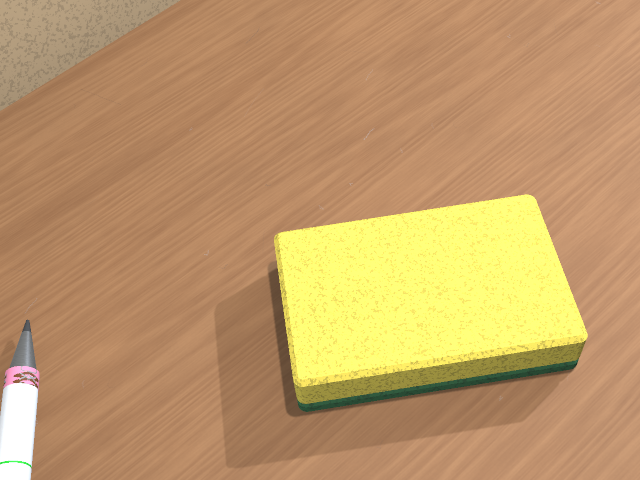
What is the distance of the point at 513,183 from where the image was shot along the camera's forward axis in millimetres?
381

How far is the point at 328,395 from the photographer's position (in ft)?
1.023

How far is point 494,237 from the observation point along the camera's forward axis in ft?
1.098

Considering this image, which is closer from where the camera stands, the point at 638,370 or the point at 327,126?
the point at 638,370

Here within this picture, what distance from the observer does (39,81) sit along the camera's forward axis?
0.438 meters

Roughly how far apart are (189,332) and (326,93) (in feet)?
0.483

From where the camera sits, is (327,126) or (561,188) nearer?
(561,188)

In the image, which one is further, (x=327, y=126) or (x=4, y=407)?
(x=327, y=126)

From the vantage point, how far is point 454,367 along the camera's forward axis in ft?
1.011

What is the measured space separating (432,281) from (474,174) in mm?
82

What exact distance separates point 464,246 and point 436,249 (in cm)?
1.1

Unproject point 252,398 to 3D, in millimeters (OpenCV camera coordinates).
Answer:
(-26, 61, 326)

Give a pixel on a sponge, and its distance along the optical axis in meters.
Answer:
(425,303), 0.319 meters

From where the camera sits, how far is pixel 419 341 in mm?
309

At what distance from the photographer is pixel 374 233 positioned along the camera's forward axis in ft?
1.114

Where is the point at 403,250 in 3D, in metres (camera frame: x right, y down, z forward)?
(0.033, 0.004, 0.334)

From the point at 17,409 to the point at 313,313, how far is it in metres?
0.117

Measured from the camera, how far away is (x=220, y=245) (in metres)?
0.371
